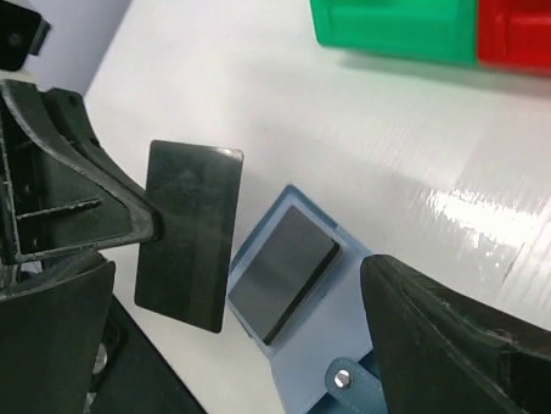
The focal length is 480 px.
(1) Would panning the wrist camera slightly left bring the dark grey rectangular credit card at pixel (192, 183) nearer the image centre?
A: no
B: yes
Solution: B: yes
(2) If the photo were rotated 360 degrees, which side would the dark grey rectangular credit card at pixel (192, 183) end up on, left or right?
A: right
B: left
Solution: B: left
